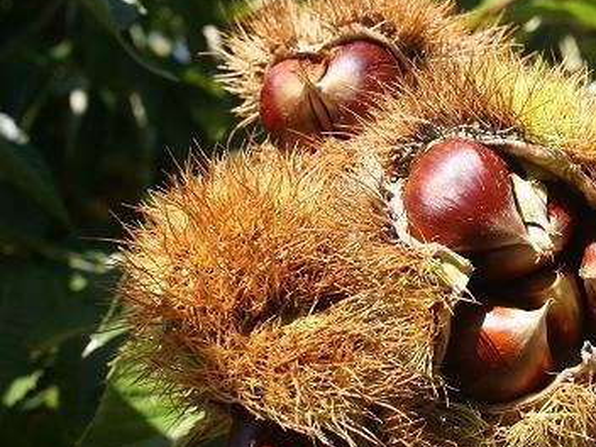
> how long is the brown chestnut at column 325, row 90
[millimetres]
33 mm
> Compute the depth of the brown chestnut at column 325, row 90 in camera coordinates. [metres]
0.390 m
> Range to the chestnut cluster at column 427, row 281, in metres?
0.338 m
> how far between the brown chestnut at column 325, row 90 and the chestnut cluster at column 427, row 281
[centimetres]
7.2 cm
